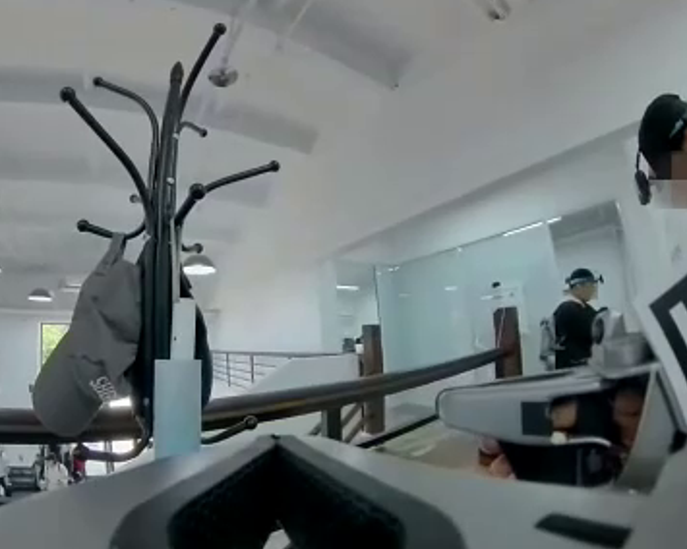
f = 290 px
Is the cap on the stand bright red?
No, the cap hanging on the stand is grey.
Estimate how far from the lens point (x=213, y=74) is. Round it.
5 ft
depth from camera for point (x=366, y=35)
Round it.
7 ft
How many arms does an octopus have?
An octopus has eight arms.
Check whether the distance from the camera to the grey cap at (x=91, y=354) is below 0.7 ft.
no
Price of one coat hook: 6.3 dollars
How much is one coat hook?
One coat hook costs 6.3 dollars.
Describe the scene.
A black coat stand with a grey cap hanging on it stands in a bright, white-walled room with a high ceiling. Behind it are a dark railing and glass panels, with a person in dark clothes and headgear visible on the right. Parts of a gripper fill the bottom of the view.
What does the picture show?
It shows a black coat stand with a cap on it in a bright indoor space, with a railing and glass panels behind.
